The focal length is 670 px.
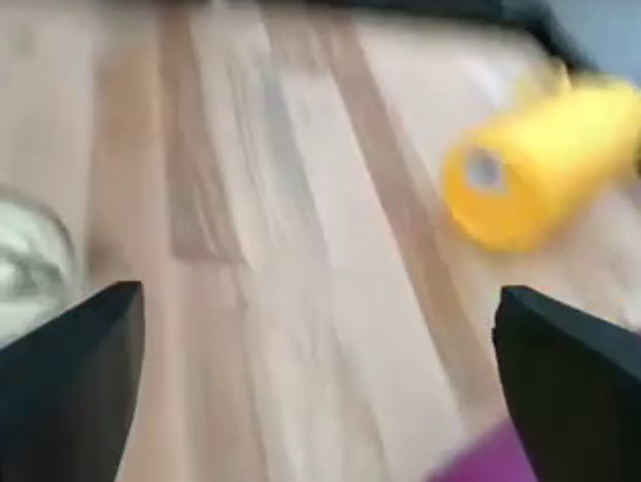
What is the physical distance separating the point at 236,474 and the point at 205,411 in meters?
0.030

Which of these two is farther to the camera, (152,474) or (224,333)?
(224,333)

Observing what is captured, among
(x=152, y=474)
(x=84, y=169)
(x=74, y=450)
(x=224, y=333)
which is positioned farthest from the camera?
(x=84, y=169)

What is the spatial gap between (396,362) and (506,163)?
5.13 inches

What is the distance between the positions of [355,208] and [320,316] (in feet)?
0.291

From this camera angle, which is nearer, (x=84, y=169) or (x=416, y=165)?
(x=84, y=169)

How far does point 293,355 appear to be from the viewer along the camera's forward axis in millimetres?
322

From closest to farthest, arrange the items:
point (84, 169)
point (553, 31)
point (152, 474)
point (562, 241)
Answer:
point (152, 474) < point (84, 169) < point (562, 241) < point (553, 31)

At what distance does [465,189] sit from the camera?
40.3 cm

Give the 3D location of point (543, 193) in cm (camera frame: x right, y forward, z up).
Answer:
(12.3, 38.2, 2.7)

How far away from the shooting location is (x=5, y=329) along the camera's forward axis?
243 mm

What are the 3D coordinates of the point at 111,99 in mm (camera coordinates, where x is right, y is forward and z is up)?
(-135, 414, 91)

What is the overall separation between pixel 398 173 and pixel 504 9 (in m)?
0.290

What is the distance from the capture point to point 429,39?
1.915ft

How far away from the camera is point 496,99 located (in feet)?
1.784

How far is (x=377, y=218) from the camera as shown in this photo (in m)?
0.407

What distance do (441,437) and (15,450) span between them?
276 millimetres

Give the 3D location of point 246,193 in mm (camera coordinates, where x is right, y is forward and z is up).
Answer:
(-44, 391, 28)

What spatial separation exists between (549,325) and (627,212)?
0.433 m

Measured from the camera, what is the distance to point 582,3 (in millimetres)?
3040

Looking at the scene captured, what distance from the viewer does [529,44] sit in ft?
2.075

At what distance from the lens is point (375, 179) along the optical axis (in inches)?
17.07

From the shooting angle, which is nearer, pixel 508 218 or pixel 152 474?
pixel 152 474
